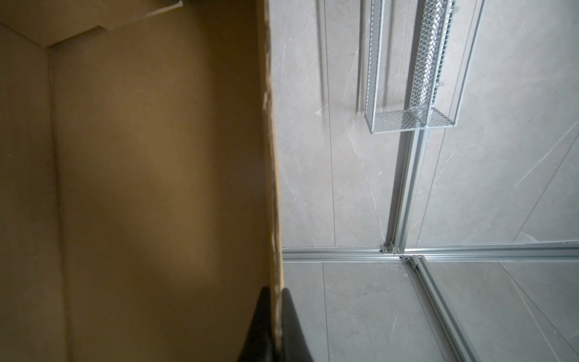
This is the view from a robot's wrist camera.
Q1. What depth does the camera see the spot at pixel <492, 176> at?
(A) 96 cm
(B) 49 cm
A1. (B) 49 cm

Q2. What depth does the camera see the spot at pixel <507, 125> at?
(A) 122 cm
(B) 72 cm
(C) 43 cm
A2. (C) 43 cm

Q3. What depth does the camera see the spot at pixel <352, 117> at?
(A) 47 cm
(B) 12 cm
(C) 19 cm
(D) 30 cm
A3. (A) 47 cm

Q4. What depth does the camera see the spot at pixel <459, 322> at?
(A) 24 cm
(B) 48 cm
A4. (B) 48 cm

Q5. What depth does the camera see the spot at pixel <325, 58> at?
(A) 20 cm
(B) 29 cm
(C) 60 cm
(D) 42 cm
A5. (D) 42 cm

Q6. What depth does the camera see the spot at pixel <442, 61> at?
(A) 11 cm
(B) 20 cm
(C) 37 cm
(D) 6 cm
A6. (C) 37 cm

